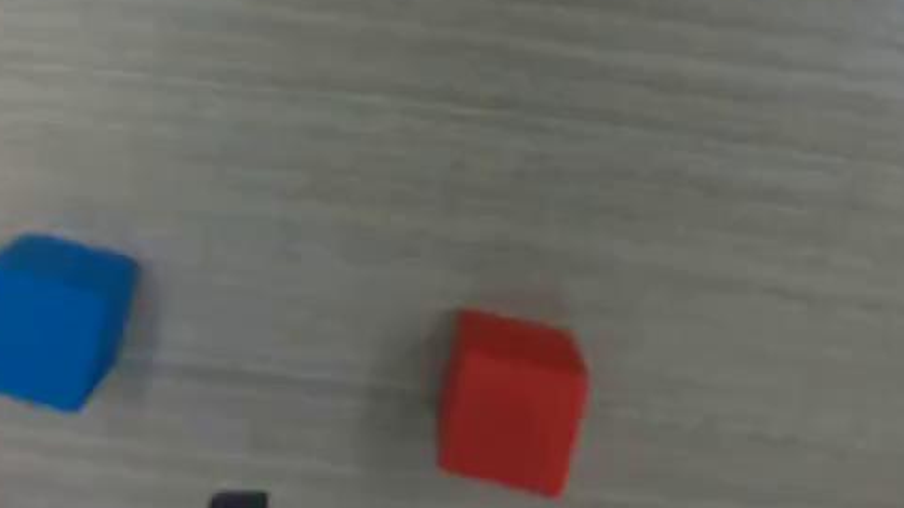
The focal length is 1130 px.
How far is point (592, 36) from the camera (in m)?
0.23
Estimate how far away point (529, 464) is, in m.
0.22
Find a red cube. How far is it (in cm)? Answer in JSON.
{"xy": [516, 391], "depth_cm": 22.1}
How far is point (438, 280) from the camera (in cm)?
24.5
